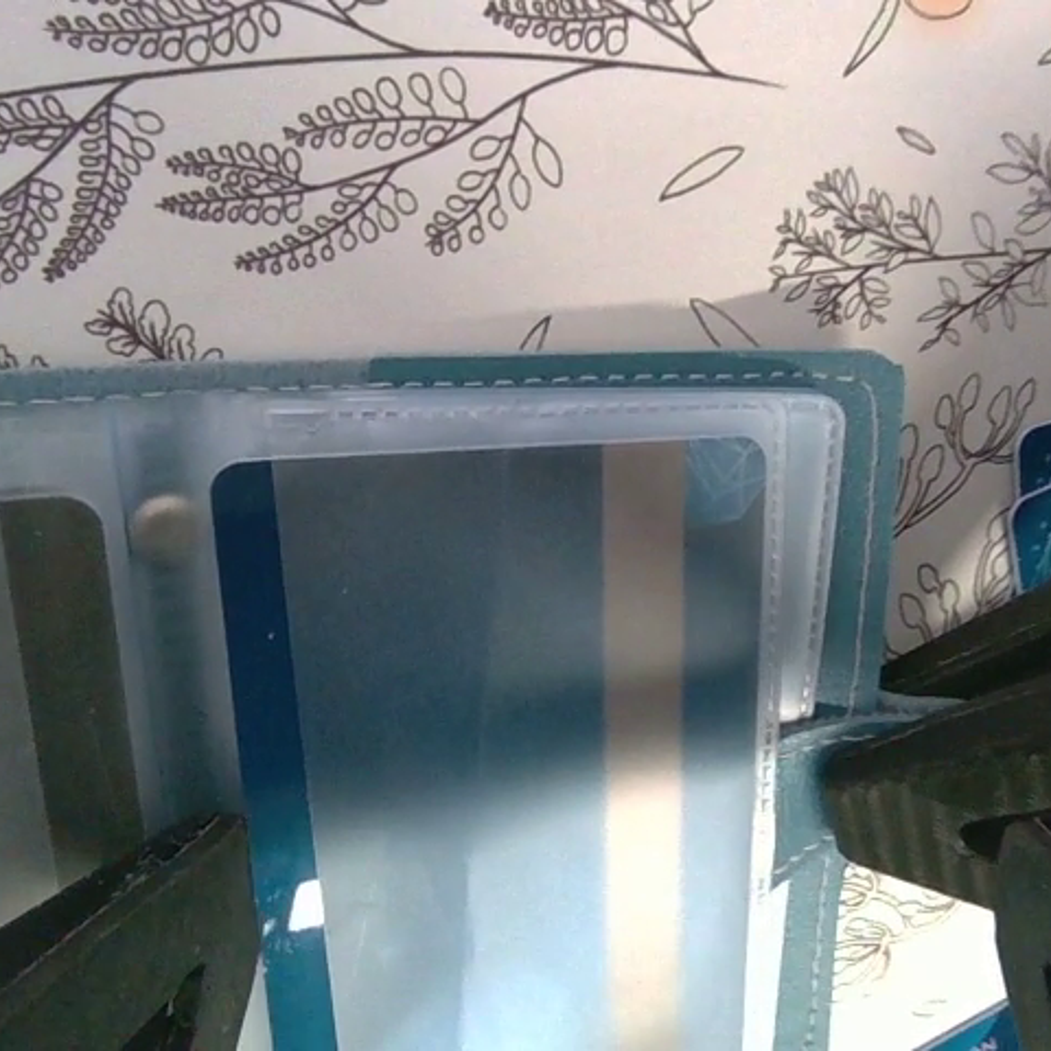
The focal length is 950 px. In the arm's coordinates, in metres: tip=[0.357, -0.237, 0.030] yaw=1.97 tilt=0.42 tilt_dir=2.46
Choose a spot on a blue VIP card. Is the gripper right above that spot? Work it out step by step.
Blue VIP card: at (491, 603)
Going straight down, the gripper lands at: (596, 811)
Gap right in the image ≈ -0.011 m
Gap up in the image ≈ 0.025 m
Image right, in the arm's axes = (cos(yaw), sin(yaw)) = (cos(1.97), sin(1.97)) = (-0.389, 0.921)
Image up, in the arm's axes = (-sin(yaw), cos(yaw)) = (-0.921, -0.389)
Move = gap right * image right + gap up * image up = -0.011 * (-0.389, 0.921) + 0.025 * (-0.921, -0.389) = (-0.019, -0.020) m
New position = tip + move = (0.357, -0.237) + (-0.019, -0.020) = (0.338, -0.257) m
Length of the move = sqrt((-0.019)^2 + (-0.020)^2) = 0.028 m
Lined up (within 0.02 m)? 0.028 >= 0.02, so no
